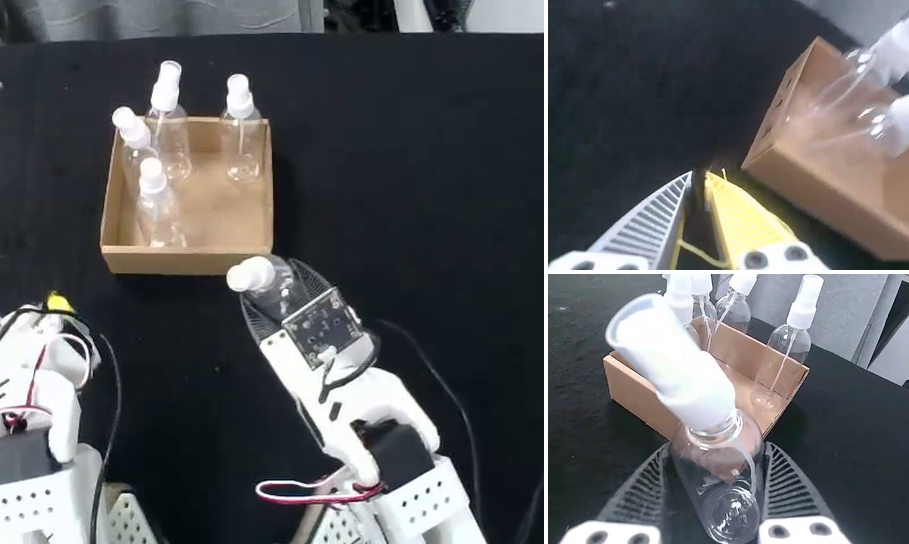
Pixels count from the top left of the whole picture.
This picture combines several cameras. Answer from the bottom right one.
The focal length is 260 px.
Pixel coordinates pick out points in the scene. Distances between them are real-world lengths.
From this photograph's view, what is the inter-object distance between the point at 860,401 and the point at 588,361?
0.335m

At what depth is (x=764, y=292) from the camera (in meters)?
0.620

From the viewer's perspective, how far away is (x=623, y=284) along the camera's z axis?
0.435 m

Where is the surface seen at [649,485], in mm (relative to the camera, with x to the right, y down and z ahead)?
(-29, 30, 97)

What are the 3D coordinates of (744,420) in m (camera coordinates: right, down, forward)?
(0.009, 0.006, 0.112)

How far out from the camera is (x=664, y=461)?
0.368ft

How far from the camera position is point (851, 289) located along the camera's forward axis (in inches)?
22.13

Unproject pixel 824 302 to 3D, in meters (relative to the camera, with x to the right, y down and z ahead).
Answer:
(0.229, -0.241, 0.594)

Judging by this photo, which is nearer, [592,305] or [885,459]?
[885,459]

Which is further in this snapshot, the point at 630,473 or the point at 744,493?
the point at 630,473

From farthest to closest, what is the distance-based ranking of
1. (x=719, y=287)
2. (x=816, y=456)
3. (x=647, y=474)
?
1. (x=719, y=287)
2. (x=816, y=456)
3. (x=647, y=474)

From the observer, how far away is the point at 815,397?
0.321m

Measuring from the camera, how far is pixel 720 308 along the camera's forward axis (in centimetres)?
25.5

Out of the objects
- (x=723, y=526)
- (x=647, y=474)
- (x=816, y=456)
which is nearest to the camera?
(x=647, y=474)

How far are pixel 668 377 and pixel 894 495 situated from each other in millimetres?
264

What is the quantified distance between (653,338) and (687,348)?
11mm

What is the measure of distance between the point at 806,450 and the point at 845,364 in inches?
7.44

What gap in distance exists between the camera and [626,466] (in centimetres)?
21.8

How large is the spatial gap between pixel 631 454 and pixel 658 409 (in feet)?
0.157

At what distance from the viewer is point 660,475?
0.103 metres

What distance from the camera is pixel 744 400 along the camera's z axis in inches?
11.69

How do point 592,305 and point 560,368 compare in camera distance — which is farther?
point 592,305
